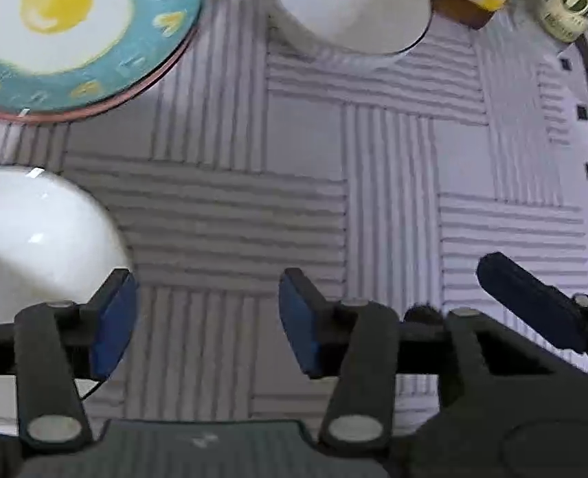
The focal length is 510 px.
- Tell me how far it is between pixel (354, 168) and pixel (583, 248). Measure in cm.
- 22 cm.
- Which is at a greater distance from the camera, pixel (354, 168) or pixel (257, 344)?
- Pixel (354, 168).
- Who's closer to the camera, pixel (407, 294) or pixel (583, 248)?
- Pixel (407, 294).
